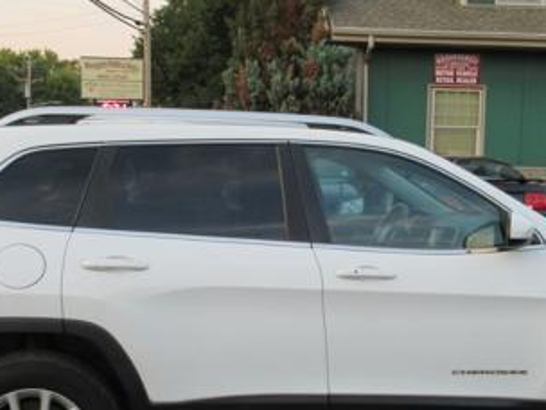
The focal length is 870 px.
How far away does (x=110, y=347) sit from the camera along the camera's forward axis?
3.67 m

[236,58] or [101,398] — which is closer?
[101,398]

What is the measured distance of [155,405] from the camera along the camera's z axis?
3.72 metres

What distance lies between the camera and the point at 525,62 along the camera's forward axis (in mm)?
17820

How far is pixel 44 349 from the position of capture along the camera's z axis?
3.79 metres

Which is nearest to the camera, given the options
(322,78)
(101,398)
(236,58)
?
(101,398)

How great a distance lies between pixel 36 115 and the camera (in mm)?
4204

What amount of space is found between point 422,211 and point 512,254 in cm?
46

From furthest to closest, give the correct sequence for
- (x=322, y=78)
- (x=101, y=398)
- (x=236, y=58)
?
1. (x=236, y=58)
2. (x=322, y=78)
3. (x=101, y=398)

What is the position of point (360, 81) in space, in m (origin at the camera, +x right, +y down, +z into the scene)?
(1.73, -2.42, 17.43)

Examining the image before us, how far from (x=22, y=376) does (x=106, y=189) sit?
89 cm

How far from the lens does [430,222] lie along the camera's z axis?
4.04 metres

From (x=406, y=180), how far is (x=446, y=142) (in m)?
14.2

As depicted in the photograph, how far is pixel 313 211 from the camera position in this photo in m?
3.93

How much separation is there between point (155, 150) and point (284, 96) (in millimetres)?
12460

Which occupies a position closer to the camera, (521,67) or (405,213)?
(405,213)

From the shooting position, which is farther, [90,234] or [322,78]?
[322,78]

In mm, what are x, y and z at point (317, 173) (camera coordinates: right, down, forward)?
(204, -142, 4015)

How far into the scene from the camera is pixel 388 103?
17.5m

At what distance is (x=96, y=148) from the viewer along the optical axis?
3.94m

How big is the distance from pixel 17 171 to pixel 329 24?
13801 mm

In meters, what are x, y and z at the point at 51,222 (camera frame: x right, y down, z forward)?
(-0.96, 0.08, 3.78)

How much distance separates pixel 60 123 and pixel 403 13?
1464cm
